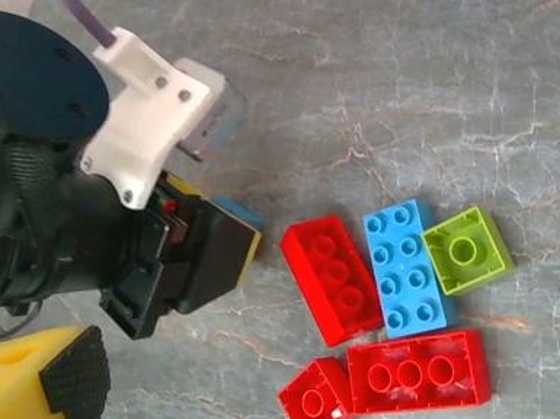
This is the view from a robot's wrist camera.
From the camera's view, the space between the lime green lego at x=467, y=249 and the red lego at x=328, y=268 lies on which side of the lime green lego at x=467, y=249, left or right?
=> left
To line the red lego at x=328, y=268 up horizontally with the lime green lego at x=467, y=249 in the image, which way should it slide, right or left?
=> right
